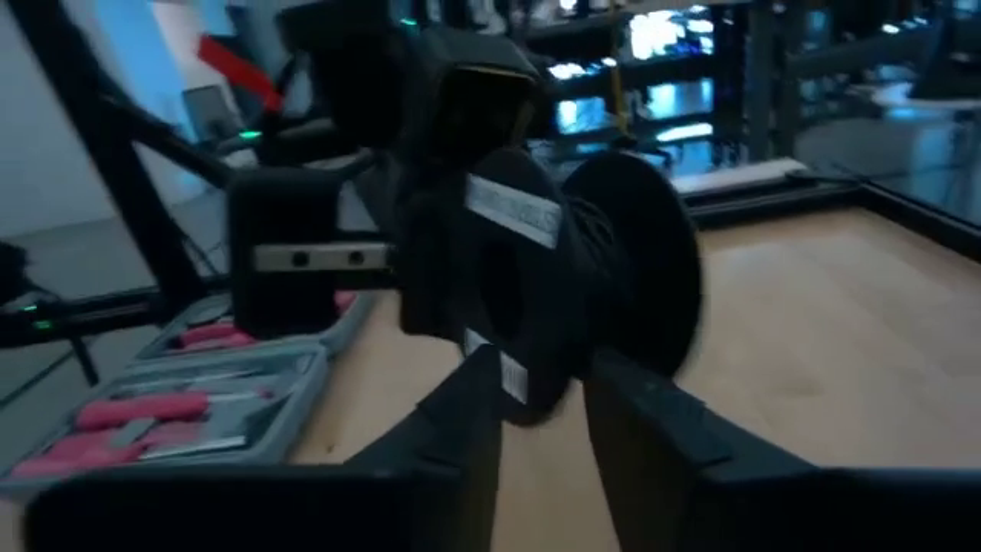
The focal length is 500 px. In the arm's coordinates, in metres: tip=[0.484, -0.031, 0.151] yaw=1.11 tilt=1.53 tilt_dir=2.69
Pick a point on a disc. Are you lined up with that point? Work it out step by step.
Disc: pixel (649, 324)
Spot straight below the gripper: (545, 372)
Offset right in the picture ≈ 0.025 m
Offset up in the picture ≈ 0.010 m
Picture right, in the arm's axes = (cos(yaw), sin(yaw)) = (cos(1.11), sin(1.11)) = (0.445, 0.896)
Picture up, in the arm's axes = (-sin(yaw), cos(yaw)) = (-0.896, 0.445)
Move = offset right × picture right + offset up × picture up = 0.025 × (0.445, 0.896) + 0.010 × (-0.896, 0.445) = (0.002, 0.027) m
New position = tip + move = (0.484, -0.031) + (0.002, 0.027) = (0.486, -0.004) m
Length of the move = √(0.002² + 0.027²) = 0.027 m
Lined up (within 0.02 m)? 0.027 ≥ 0.02, so no
